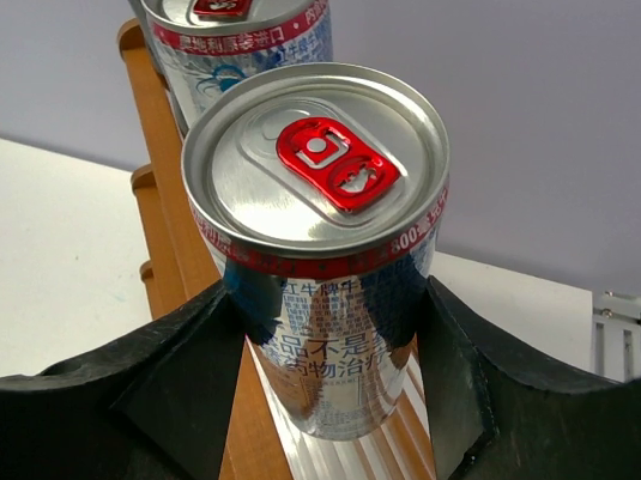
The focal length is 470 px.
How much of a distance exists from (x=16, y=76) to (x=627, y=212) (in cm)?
72.5

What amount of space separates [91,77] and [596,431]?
2.046 feet

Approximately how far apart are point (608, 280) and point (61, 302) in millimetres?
629

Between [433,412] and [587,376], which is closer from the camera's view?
[587,376]

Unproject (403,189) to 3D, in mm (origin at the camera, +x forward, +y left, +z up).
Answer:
(90, -16, 10)

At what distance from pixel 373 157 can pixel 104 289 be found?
21.65 inches

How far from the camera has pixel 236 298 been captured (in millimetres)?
110

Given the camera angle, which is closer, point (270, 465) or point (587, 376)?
point (587, 376)

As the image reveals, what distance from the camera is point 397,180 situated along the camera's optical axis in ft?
0.30

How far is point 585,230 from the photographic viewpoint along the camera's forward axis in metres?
0.47

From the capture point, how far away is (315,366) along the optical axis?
0.12 meters

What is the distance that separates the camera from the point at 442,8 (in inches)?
13.78

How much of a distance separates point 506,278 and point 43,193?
0.62 meters

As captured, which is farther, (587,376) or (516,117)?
(516,117)

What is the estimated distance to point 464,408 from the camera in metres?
0.08

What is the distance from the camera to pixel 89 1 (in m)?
0.46

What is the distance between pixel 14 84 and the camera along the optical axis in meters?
0.62

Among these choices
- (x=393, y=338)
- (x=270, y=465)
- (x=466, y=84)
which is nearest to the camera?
(x=393, y=338)

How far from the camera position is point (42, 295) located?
1.872 feet

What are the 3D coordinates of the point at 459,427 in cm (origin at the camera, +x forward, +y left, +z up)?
(8.7, -2.6, -3.5)

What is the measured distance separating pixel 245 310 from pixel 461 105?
0.36 meters

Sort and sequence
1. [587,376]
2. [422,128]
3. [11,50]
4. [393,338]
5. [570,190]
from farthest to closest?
[11,50]
[570,190]
[393,338]
[422,128]
[587,376]

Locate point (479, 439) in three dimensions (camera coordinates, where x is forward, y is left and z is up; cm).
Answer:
(7.2, -2.5, -3.1)
